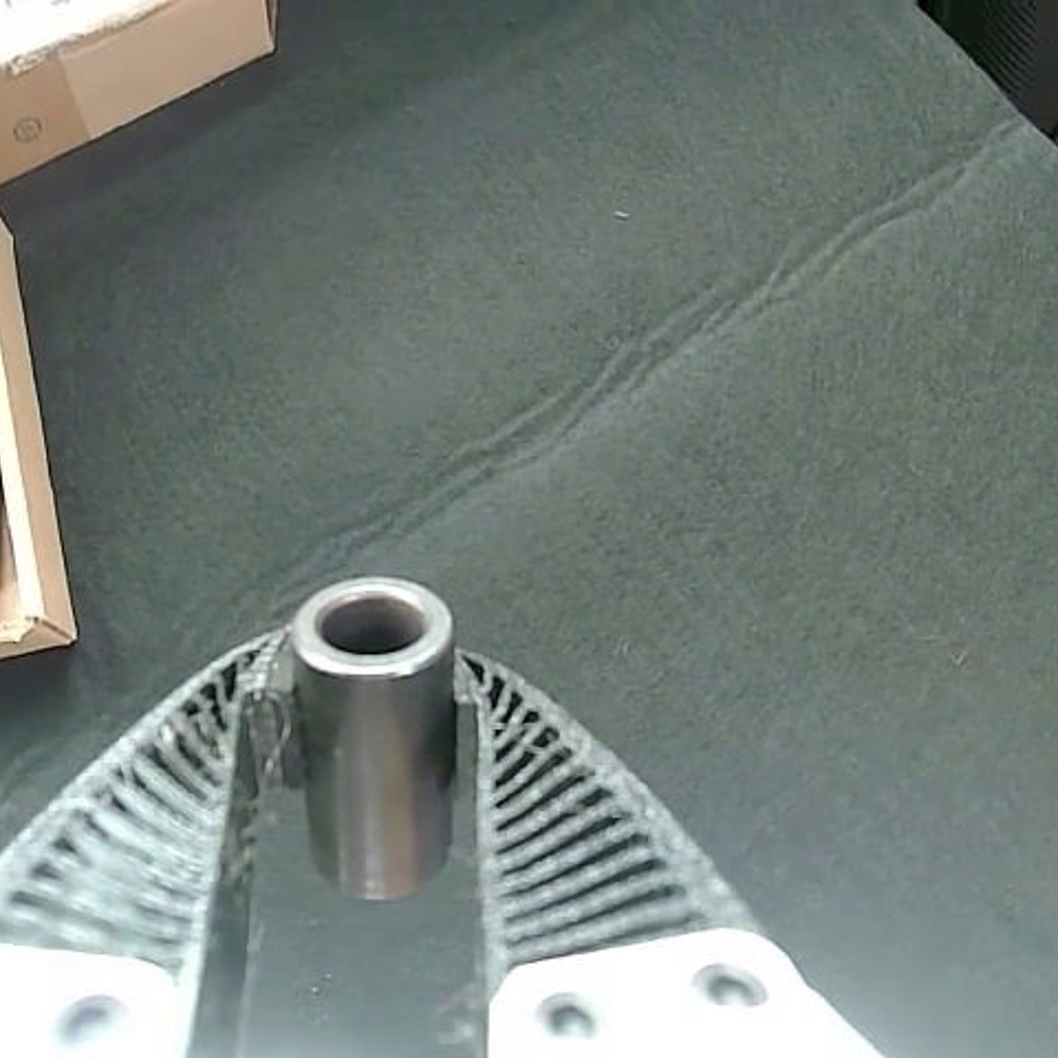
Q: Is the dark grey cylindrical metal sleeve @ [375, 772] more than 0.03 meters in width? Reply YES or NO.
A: NO
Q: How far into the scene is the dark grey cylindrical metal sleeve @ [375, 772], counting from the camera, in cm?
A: 11.9 centimeters
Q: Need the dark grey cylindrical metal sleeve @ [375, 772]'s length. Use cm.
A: 4.2 centimeters
